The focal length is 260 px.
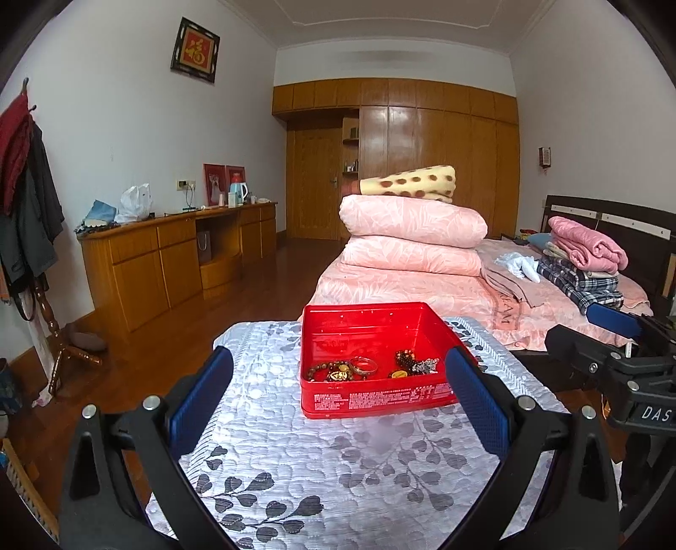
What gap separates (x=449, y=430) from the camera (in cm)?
27.8

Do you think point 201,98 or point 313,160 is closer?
point 201,98

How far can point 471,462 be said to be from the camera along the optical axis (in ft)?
0.726

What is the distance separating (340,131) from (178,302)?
342.0 cm

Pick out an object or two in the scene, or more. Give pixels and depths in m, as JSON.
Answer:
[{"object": "quilted table", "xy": [295, 465], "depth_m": 0.233}, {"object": "red tin", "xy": [372, 399], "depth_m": 0.300}]

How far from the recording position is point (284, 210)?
4.197 metres

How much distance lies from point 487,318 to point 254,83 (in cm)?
373.1

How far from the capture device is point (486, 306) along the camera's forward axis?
85.1 centimetres

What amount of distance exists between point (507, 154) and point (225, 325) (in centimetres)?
386.1

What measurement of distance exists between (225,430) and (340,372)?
197mm

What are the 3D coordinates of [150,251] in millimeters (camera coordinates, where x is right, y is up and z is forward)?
(-1150, 162, 1269)

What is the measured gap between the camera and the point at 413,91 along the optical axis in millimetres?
2798

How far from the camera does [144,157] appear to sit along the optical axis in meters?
1.435

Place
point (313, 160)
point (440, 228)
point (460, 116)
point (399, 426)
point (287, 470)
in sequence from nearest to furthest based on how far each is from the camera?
point (287, 470), point (399, 426), point (440, 228), point (460, 116), point (313, 160)

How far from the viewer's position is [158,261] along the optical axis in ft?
4.393

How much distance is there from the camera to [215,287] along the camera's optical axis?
6.359ft

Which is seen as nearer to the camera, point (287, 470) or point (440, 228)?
point (287, 470)

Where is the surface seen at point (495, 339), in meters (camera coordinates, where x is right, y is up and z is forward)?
(0.335, -0.133, 0.479)
